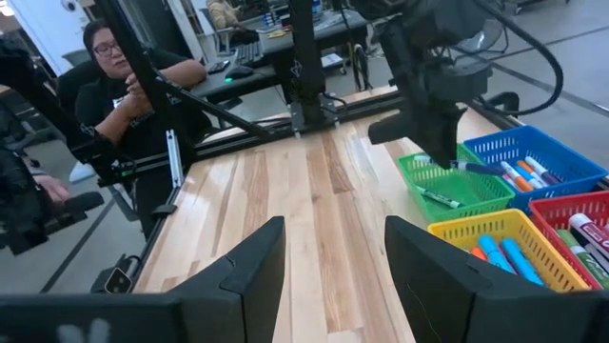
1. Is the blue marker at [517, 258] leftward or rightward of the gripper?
right
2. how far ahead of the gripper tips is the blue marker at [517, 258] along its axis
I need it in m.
0.198m
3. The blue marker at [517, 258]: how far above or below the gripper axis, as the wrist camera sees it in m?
0.160m down
